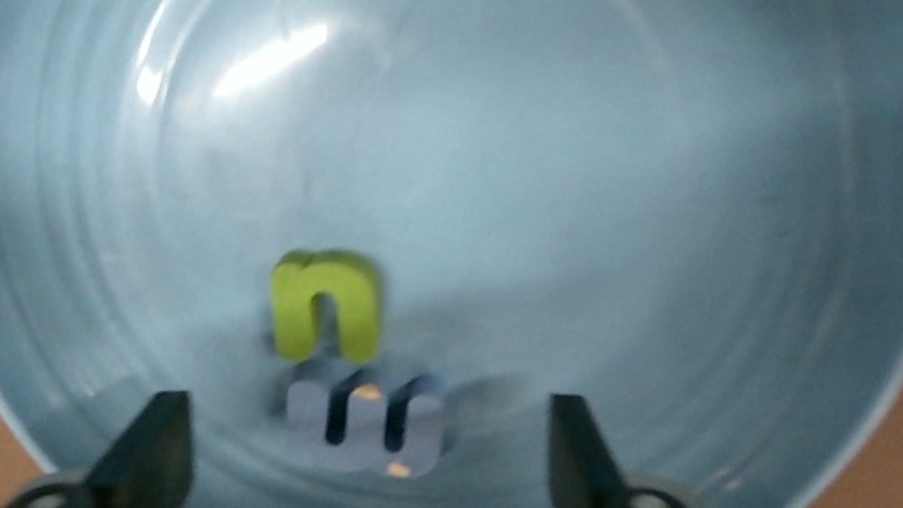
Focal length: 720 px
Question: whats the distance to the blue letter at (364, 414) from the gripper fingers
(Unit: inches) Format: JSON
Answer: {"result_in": 0.3}

